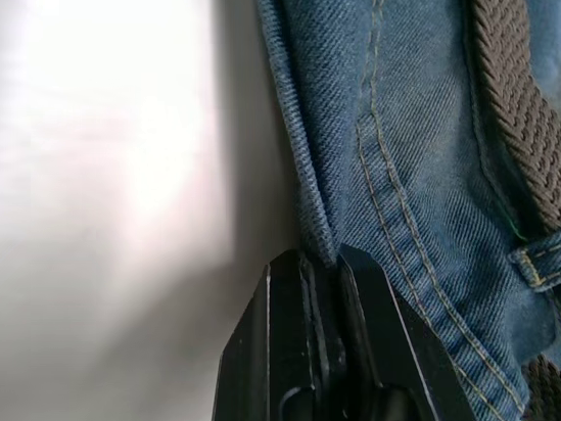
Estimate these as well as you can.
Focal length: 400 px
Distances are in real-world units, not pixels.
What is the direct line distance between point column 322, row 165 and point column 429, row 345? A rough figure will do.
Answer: 0.04 meters.
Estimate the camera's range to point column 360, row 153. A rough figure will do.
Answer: 0.10 meters.
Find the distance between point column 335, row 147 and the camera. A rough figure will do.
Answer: 0.08 meters.
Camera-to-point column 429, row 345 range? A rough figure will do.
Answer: 0.06 meters.
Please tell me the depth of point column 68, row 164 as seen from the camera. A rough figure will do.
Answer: 0.07 meters.
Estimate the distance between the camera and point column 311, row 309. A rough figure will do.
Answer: 0.07 meters.
